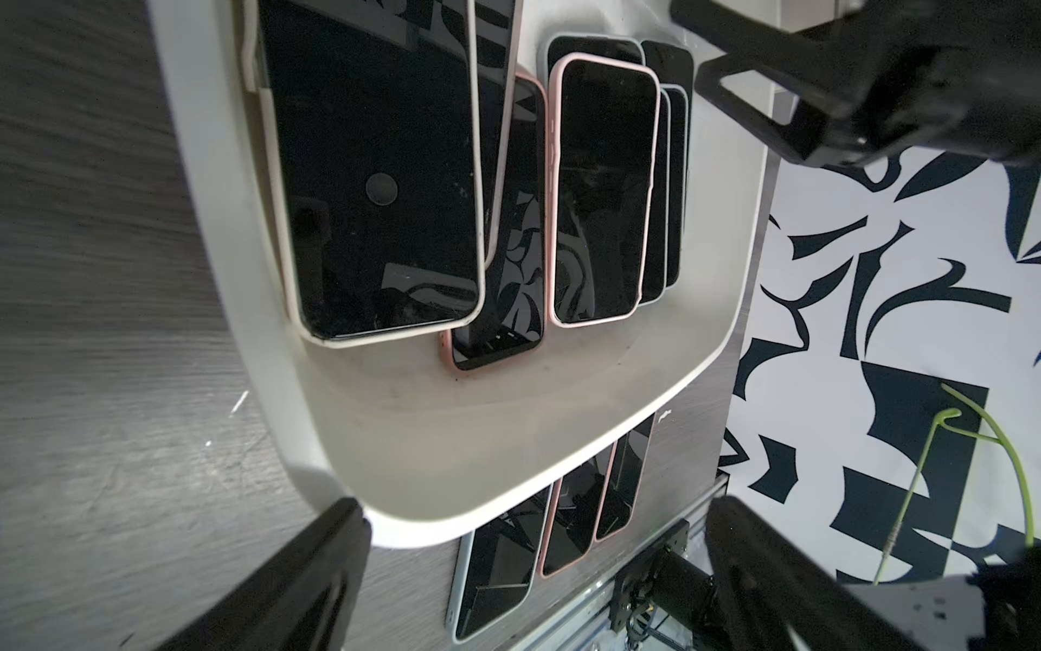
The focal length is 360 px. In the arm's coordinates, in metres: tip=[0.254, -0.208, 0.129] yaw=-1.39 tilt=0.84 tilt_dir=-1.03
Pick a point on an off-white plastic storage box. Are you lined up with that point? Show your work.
Off-white plastic storage box: pixel (453, 482)
Where the gripper would land, going straight down: (358, 392)
Offset right in the image: about 0.009 m
Offset up in the image: about -0.018 m
Image right, in the arm's axes = (cos(yaw), sin(yaw)) = (cos(-1.39), sin(-1.39)) = (0.180, -0.984)
Image up, in the arm's axes = (-sin(yaw), cos(yaw)) = (0.984, 0.180)
Move = offset right * image right + offset up * image up = 0.009 * (0.180, -0.984) + (-0.018) * (0.984, 0.180) = (-0.016, -0.012) m
Target = tip + move = (0.254, -0.208) + (-0.016, -0.012) = (0.238, -0.220) m
Length of the move = sqrt((-0.016)^2 + (-0.012)^2) = 0.02000 m
Lined up (within 0.02 m)? 0.02000 >= 0.02, so no
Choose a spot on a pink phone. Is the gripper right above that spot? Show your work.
Pink phone: pixel (605, 93)
Where the gripper would land, going straight down: (358, 392)
Offset right in the image: about 0.148 m
Offset up in the image: about 0.147 m
Image right, in the arm's axes = (cos(yaw), sin(yaw)) = (cos(-1.39), sin(-1.39)) = (0.180, -0.984)
Image up, in the arm's axes = (-sin(yaw), cos(yaw)) = (0.984, 0.180)
Move = offset right * image right + offset up * image up = 0.148 * (0.180, -0.984) + 0.147 * (0.984, 0.180) = (0.171, -0.119) m
Target = tip + move = (0.254, -0.208) + (0.171, -0.119) = (0.425, -0.327) m
Length of the move = sqrt(0.171^2 + (-0.119)^2) = 0.208 m
Lined up (within 0.02 m)? 0.208 >= 0.02, so no
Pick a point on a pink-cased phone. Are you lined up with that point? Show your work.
Pink-cased phone: pixel (576, 55)
Where the gripper would land, going straight down: (358, 392)
Offset right in the image: about 0.124 m
Offset up in the image: about 0.161 m
Image right, in the arm's axes = (cos(yaw), sin(yaw)) = (cos(-1.39), sin(-1.39)) = (0.180, -0.984)
Image up, in the arm's axes = (-sin(yaw), cos(yaw)) = (0.984, 0.180)
Move = offset right * image right + offset up * image up = 0.124 * (0.180, -0.984) + 0.161 * (0.984, 0.180) = (0.181, -0.093) m
Target = tip + move = (0.254, -0.208) + (0.181, -0.093) = (0.435, -0.301) m
Length of the move = sqrt(0.181^2 + (-0.093)^2) = 0.203 m
Lined up (within 0.02 m)? 0.203 >= 0.02, so no
